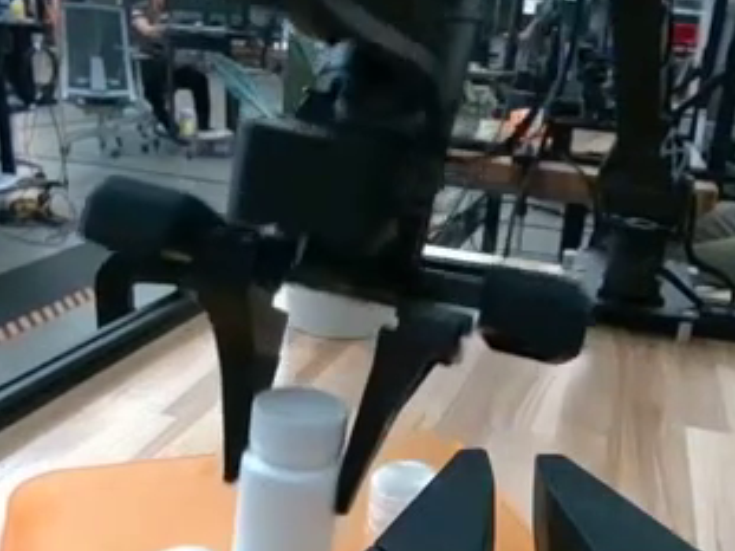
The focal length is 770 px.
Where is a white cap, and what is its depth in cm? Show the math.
Position in the image: (298, 417)
Edge pixels: (251, 428), (346, 428)
Span in the image = 346 − 251 = 95 px
Actual span ≈ 3.2 cm
Depth = focal length × actual span / span in the image = 770 × 3.2 / 95 = 25.9 cm
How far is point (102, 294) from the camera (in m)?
0.633
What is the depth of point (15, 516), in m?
0.273
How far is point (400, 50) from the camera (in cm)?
23.5
